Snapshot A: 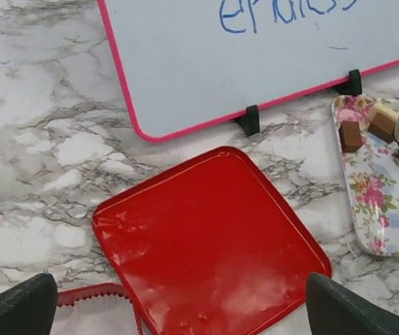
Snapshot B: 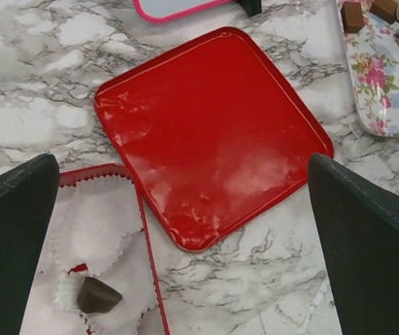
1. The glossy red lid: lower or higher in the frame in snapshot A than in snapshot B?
Lower.
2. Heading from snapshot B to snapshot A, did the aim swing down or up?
Up.
